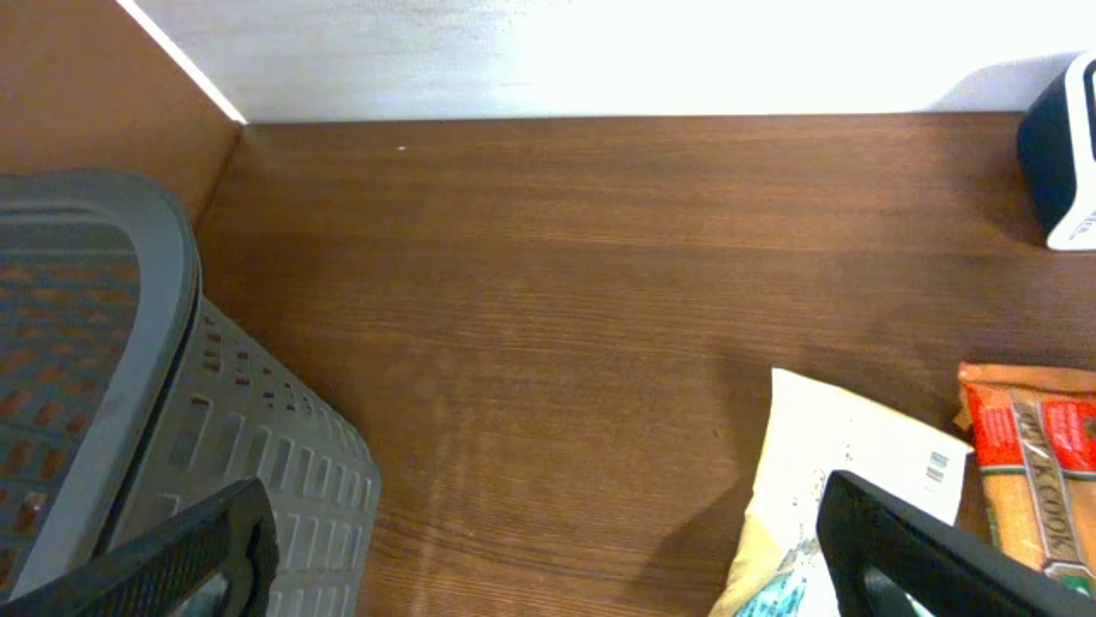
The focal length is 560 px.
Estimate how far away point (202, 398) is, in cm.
22.2
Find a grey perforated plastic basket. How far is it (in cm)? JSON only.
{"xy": [154, 410], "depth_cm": 17.7}
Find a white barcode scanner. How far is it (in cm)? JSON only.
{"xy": [1055, 139], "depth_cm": 42.0}
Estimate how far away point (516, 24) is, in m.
0.491
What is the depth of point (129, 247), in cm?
24.2
